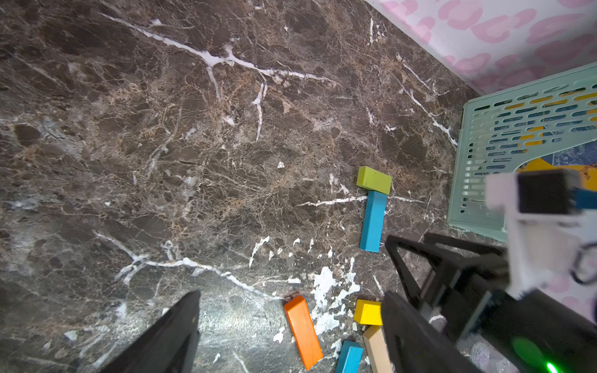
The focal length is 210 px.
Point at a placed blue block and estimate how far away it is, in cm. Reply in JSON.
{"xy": [378, 198], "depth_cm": 33.9}
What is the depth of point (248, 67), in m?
0.26
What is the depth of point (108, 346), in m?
0.21
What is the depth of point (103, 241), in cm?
20.5
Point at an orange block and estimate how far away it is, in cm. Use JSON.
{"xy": [297, 311], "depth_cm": 28.3}
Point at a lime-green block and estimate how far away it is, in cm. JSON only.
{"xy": [372, 180], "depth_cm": 33.2}
